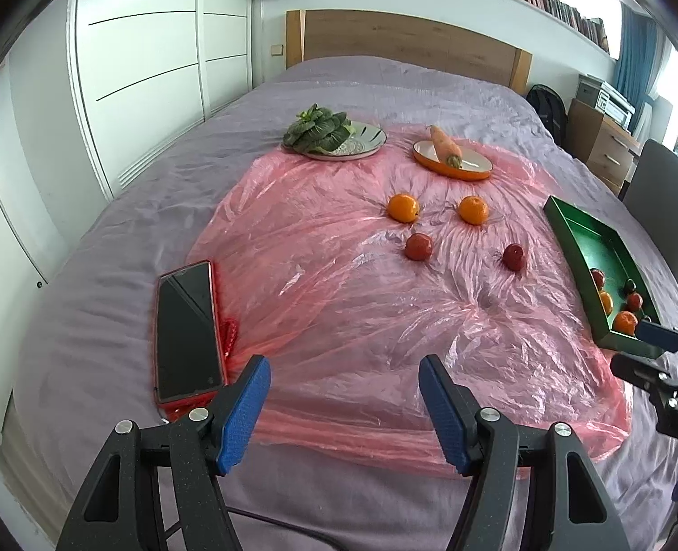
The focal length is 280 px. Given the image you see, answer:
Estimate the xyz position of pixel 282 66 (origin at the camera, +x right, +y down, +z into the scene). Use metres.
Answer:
(-0.376, -1.404, 1.420)

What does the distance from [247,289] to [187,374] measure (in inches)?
4.02

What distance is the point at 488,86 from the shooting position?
42.82 inches

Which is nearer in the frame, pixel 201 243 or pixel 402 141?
pixel 201 243

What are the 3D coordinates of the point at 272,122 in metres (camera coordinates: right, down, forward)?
(-0.162, -0.373, 0.583)

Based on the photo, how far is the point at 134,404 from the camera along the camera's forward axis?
177mm

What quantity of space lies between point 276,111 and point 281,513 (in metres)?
0.825

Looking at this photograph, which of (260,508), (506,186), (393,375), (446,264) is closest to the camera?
(260,508)

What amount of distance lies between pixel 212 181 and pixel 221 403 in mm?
410

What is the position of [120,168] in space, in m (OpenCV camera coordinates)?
(-0.754, -0.379, 0.671)

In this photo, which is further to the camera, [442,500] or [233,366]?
[233,366]

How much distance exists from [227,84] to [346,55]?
2.367 ft

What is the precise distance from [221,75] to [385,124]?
3.901 feet

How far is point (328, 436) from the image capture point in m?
0.172

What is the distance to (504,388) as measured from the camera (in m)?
0.194

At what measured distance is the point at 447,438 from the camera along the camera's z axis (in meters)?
0.073

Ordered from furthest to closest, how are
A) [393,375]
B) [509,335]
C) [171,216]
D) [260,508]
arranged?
[171,216] > [509,335] > [393,375] > [260,508]

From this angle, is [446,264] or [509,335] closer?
[509,335]

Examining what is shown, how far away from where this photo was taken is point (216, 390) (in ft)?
0.637

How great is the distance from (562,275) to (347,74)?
128.3 centimetres

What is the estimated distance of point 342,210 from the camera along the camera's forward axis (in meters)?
0.336

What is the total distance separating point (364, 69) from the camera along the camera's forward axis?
1091 millimetres

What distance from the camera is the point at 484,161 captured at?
49.3 cm
